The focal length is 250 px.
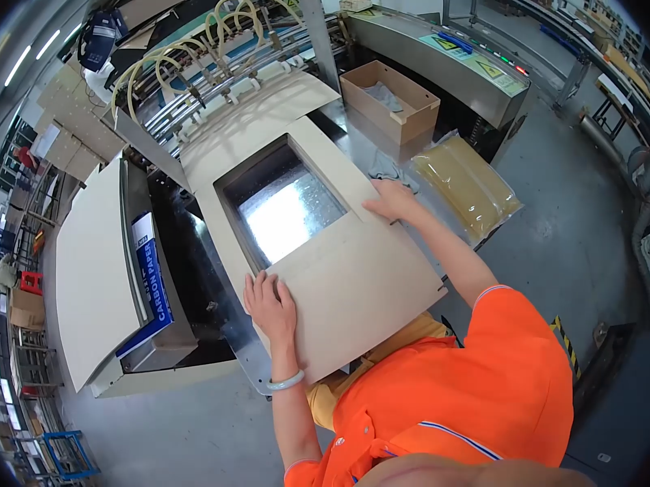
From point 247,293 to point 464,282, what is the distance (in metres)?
0.400

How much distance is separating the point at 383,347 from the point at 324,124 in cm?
66.3

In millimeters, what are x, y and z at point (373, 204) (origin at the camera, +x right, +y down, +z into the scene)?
(94, -76, 480)

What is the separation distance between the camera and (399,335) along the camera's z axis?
512mm

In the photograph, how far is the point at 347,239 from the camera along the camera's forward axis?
49.3 centimetres

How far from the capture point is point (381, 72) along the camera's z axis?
0.636m

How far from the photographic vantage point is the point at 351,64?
726 millimetres

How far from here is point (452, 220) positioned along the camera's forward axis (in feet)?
1.784

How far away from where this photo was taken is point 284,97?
24.54 inches

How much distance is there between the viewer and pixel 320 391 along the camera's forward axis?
515 millimetres

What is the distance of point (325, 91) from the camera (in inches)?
23.87

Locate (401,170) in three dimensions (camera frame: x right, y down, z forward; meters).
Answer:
(0.190, -0.183, 0.586)

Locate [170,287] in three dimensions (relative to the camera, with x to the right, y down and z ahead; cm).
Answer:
(-34.2, 9.7, 47.2)

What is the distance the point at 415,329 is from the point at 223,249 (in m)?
0.465

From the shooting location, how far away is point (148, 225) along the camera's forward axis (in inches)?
16.55

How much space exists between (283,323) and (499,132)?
74.2cm
